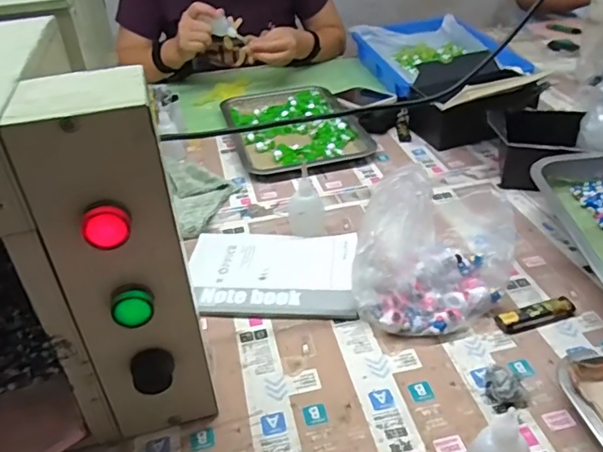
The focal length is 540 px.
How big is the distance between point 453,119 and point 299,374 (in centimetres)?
46.9

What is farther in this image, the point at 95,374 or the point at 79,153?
the point at 95,374

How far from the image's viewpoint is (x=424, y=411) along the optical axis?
0.45 metres

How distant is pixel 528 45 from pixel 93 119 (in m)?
1.03

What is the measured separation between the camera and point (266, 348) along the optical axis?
515 mm

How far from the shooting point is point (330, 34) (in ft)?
3.86

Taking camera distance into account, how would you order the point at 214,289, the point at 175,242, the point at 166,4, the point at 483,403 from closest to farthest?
1. the point at 175,242
2. the point at 483,403
3. the point at 214,289
4. the point at 166,4

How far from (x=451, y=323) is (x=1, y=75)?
0.42 meters

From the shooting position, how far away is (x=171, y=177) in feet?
2.45

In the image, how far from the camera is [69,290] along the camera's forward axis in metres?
0.35

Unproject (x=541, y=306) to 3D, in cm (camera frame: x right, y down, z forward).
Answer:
(23.6, 7.9, 52.5)

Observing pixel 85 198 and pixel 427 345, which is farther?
pixel 427 345

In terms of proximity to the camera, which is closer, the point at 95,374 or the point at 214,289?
the point at 95,374

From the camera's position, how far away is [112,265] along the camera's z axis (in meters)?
0.35

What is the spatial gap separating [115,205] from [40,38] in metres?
0.21

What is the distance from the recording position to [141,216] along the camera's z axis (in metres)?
0.34

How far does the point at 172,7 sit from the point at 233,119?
34.7cm

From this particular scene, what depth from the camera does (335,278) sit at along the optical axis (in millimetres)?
579

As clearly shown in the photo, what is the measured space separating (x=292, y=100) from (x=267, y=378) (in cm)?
59.1

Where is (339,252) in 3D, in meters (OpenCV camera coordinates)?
(0.044, 0.031, 0.620)

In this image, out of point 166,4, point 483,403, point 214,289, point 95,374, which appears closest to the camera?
point 95,374

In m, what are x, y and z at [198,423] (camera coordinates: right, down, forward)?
(-0.086, 0.165, 0.448)

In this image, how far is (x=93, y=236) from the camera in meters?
0.32
